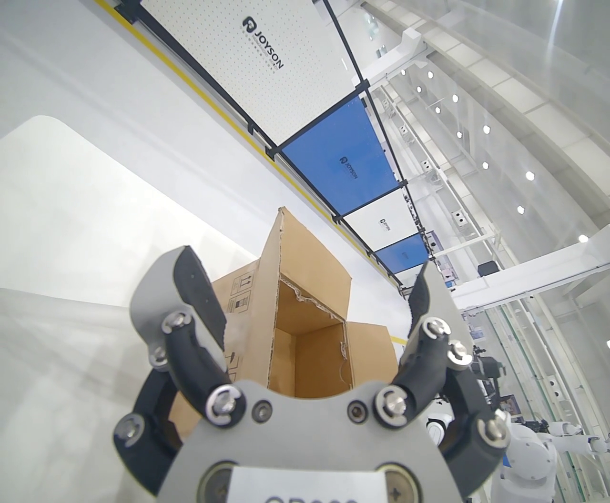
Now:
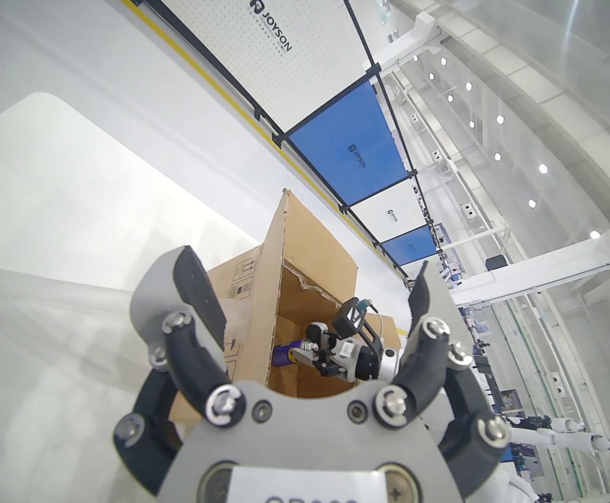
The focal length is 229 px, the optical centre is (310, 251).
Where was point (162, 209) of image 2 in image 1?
[160, 226]
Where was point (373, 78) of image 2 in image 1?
[362, 93]
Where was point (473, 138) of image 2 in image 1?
[461, 148]
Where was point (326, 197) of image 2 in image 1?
[320, 208]
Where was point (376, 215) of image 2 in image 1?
[369, 224]
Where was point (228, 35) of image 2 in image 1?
[221, 52]
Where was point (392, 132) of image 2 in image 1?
[382, 143]
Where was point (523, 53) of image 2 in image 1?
[508, 64]
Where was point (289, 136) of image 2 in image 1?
[282, 149]
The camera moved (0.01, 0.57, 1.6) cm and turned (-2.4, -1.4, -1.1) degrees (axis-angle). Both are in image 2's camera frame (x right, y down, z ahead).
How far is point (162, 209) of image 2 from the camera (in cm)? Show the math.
Same point in image 1: (160, 226)
Lens distortion: small
With the camera's turn undone = (160, 226) rotated by (2.4, 1.4, 1.1) degrees = (168, 214)
Parallax in x = 168 - 162 = 6 px, too small to triangulate
Depth ~ 40.7 cm
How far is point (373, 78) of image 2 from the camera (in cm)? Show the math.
Same point in image 1: (362, 93)
Lens distortion: too large to triangulate
Depth ~ 205.4 cm
